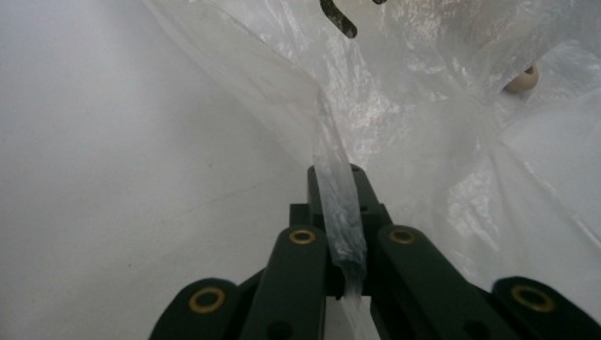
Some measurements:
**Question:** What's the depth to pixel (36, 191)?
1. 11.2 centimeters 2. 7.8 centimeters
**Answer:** 1. 11.2 centimeters

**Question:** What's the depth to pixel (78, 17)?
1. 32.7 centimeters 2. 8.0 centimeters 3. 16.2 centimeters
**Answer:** 3. 16.2 centimeters

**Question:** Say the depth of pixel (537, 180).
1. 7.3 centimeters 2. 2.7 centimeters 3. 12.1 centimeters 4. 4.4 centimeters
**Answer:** 3. 12.1 centimeters

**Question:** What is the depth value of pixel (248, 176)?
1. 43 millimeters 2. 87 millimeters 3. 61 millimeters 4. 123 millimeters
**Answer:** 4. 123 millimeters

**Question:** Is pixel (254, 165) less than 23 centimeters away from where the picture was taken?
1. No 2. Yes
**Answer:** 2. Yes

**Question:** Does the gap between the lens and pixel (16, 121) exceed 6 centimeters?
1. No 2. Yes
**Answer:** 2. Yes

